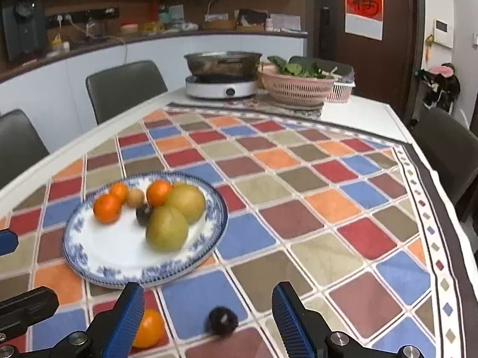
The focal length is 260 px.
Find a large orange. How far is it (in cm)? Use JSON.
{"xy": [150, 329], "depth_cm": 20.0}
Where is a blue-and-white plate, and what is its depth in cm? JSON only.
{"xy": [112, 256], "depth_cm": 29.3}
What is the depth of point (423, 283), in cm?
23.1
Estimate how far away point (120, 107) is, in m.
0.899
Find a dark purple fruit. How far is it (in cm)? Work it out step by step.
Position in the image: (221, 320)
Opposite edges: (207, 321), (238, 321)
Size in the image = 238 - 207 = 31 px
Real size ~ 2.6 cm
Distance = focal length * real size / size in the image = 260 * 2.6 / 31 = 21.8 cm
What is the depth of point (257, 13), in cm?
159.7
